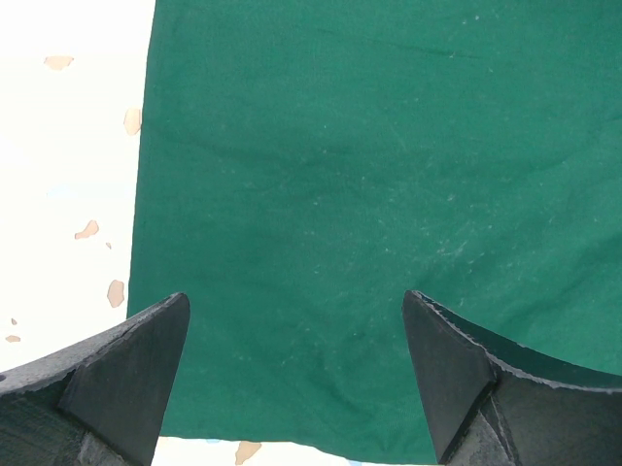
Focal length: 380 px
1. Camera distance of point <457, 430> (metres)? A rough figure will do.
~0.10 metres.
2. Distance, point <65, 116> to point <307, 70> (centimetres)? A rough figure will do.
~17 centimetres.
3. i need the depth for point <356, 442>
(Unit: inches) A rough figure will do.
~11 inches.
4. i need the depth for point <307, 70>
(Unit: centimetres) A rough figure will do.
~25 centimetres.
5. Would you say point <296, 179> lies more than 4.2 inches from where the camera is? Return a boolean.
True
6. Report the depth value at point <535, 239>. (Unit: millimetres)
~265 millimetres.
